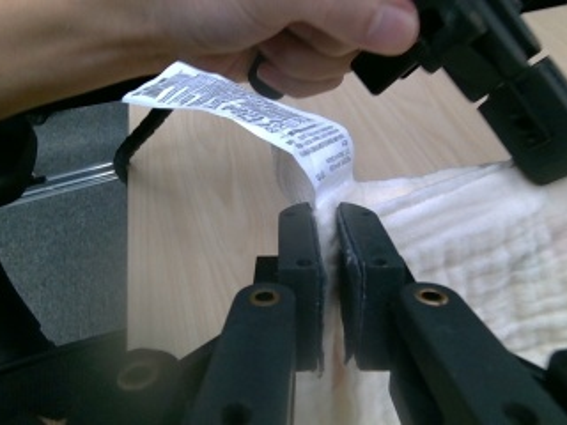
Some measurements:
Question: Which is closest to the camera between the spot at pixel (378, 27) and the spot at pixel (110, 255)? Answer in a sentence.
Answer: The spot at pixel (378, 27) is closer.

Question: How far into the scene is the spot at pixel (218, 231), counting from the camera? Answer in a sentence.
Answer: I'd estimate 25.9 cm.

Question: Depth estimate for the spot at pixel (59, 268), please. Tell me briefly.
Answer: Maybe 106.9 cm.

